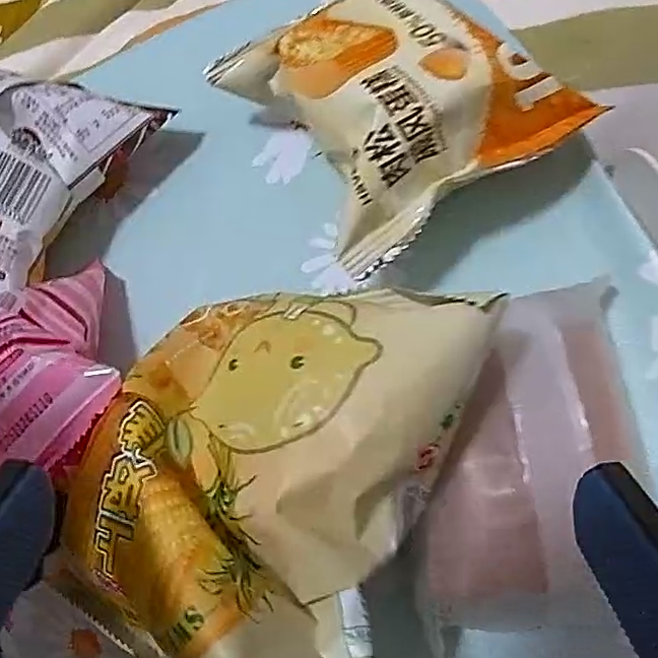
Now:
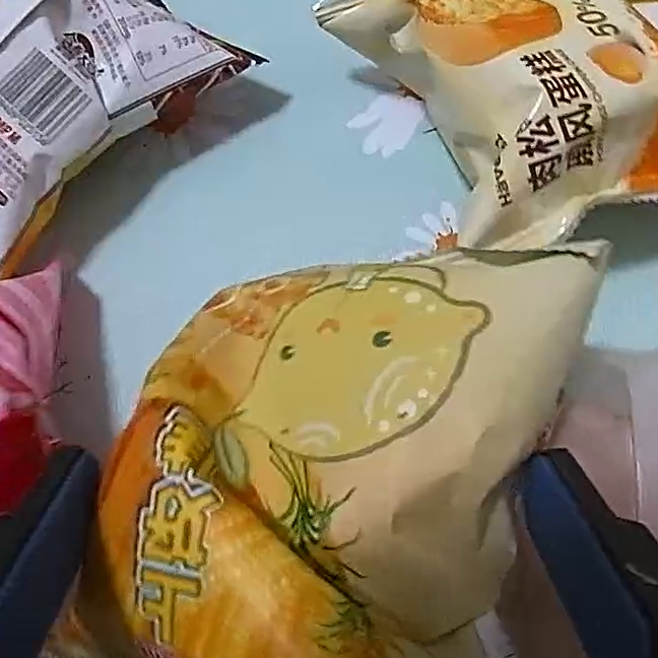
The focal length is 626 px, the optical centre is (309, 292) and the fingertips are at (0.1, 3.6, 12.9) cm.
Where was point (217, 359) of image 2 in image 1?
[182, 365]
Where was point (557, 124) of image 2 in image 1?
[396, 129]
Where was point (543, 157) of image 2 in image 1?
[390, 158]
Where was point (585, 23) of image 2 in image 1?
[416, 38]
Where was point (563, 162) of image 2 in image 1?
[409, 158]
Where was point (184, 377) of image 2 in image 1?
[153, 377]
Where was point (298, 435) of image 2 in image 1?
[229, 430]
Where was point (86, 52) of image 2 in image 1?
[34, 141]
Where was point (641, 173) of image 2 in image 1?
[487, 150]
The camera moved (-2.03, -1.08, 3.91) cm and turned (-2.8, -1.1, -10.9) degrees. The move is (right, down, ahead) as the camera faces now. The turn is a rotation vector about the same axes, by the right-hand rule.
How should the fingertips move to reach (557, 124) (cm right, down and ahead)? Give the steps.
In image 1: (396, 129)
Lens distortion: too large to triangulate
Depth ≈ 13.7 cm
Right of the camera ≈ 5.9 cm
Down from the camera ≈ -4.0 cm
Offset = (right, down, depth) - fingertips = (5.9, -4.0, 13.7) - (0.1, 3.6, 12.9) = (5.8, -7.6, 0.8) cm
Would the fingertips close on that exact spot? no
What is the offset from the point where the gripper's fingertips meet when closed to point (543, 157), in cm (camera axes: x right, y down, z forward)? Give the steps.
In image 1: (390, 158)
Lens distortion: too large to triangulate
Depth ≈ 13.9 cm
Right of the camera ≈ 5.6 cm
Down from the camera ≈ -3.2 cm
Offset = (right, down, depth) - fingertips = (5.6, -3.2, 13.9) - (0.1, 3.6, 12.9) = (5.5, -6.8, 1.0) cm
Would the fingertips close on that exact spot? no
